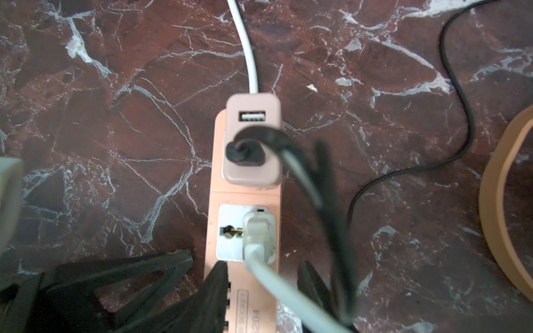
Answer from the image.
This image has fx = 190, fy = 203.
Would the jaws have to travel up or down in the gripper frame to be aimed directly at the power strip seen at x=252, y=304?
down

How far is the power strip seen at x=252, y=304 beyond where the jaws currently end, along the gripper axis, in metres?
about 0.006 m

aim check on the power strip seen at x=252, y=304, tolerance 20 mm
nope

